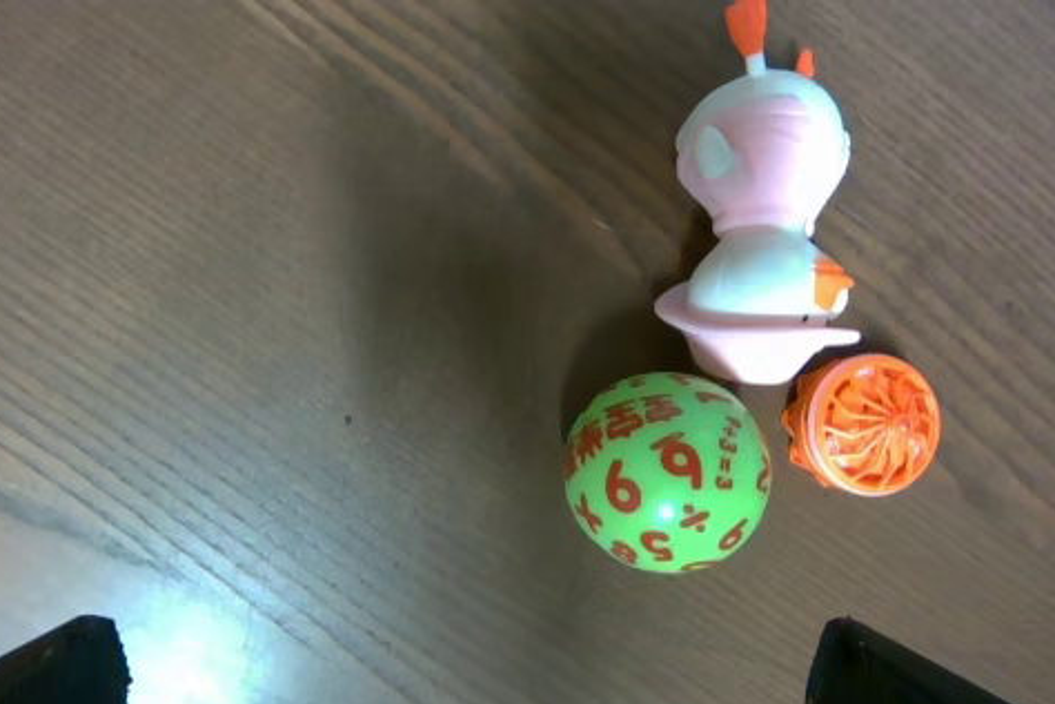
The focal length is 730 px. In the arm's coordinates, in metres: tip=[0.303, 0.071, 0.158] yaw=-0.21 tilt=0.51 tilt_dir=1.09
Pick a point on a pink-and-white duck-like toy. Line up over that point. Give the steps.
Pink-and-white duck-like toy: at (764, 141)
Going straight down, the gripper lands at: (382, 507)
Offset right in the picture ≈ 0.120 m
Offset up in the picture ≈ 0.124 m
Picture right, in the arm's axes = (cos(yaw), sin(yaw)) = (cos(-0.21), sin(-0.21)) = (0.978, -0.208)
Picture up, in the arm's axes = (-sin(yaw), cos(yaw)) = (0.208, 0.978)
Move = offset right × picture right + offset up × picture up = 0.120 × (0.978, -0.208) + 0.124 × (0.208, 0.978) = (0.143, 0.096) m
New position = tip + move = (0.303, 0.071) + (0.143, 0.096) = (0.446, 0.167) m
Length of the move = √(0.143² + 0.096²) = 0.172 m
Already lined up (within 0.02 m)? 0.172 ≥ 0.02, so no
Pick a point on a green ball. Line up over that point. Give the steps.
Green ball: at (664, 455)
Going straight down, the gripper lands at: (382, 507)
Offset right in the picture ≈ 0.078 m
Offset up in the picture ≈ 0.023 m
Picture right, in the arm's axes = (cos(yaw), sin(yaw)) = (cos(-0.21), sin(-0.21)) = (0.978, -0.208)
Picture up, in the arm's axes = (-sin(yaw), cos(yaw)) = (0.208, 0.978)
Move = offset right × picture right + offset up × picture up = 0.078 × (0.978, -0.208) + 0.023 × (0.208, 0.978) = (0.081, 0.006) m
New position = tip + move = (0.303, 0.071) + (0.081, 0.006) = (0.384, 0.077) m
Length of the move = √(0.081² + 0.006²) = 0.081 m
Already lined up (within 0.02 m)? 0.081 ≥ 0.02, so no
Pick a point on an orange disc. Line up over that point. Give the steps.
Orange disc: at (862, 413)
Going straight down, the gripper lands at: (382, 507)
Offset right in the picture ≈ 0.171 m
Offset up in the picture ≈ 0.036 m
Picture right, in the arm's axes = (cos(yaw), sin(yaw)) = (cos(-0.21), sin(-0.21)) = (0.978, -0.208)
Picture up, in the arm's axes = (-sin(yaw), cos(yaw)) = (0.208, 0.978)
Move = offset right × picture right + offset up × picture up = 0.171 × (0.978, -0.208) + 0.036 × (0.208, 0.978) = (0.175, 0.000) m
New position = tip + move = (0.303, 0.071) + (0.175, 0.000) = (0.478, 0.071) m
Length of the move = √(0.175² + 0.000²) = 0.175 m
Already lined up (within 0.02 m)? 0.175 ≥ 0.02, so no
